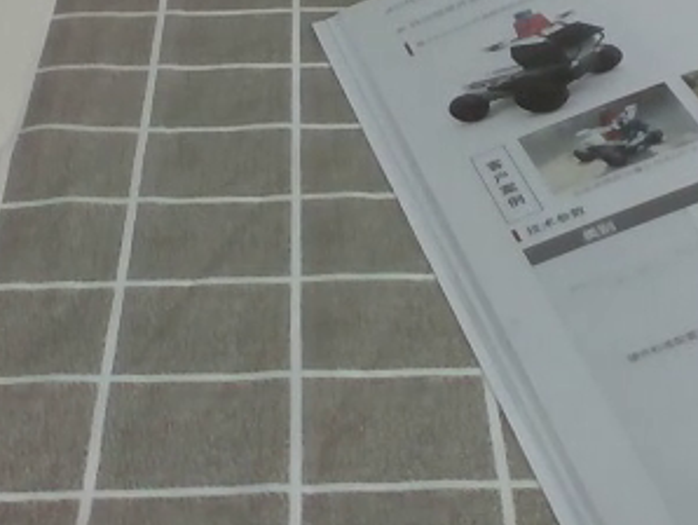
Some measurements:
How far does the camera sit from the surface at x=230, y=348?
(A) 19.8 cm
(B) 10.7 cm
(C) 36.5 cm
C
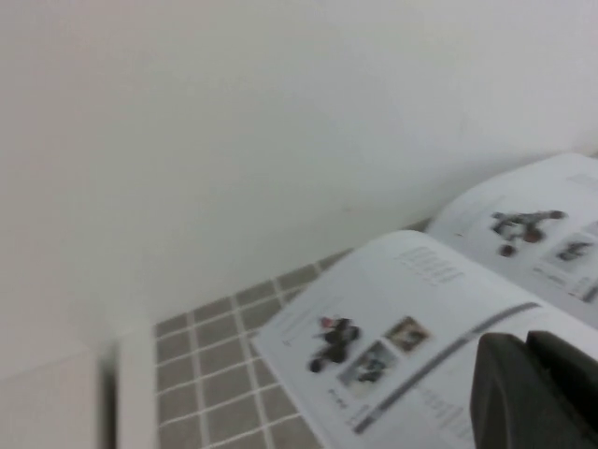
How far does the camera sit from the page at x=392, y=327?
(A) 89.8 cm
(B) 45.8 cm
B
